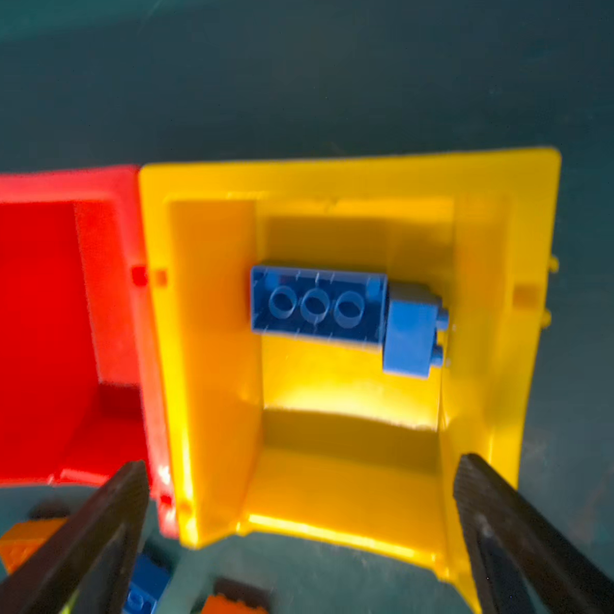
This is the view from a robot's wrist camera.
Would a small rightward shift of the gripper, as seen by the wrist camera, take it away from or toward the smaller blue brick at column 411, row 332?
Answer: Toward.
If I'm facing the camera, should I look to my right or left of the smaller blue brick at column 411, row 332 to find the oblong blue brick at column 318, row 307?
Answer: Right.
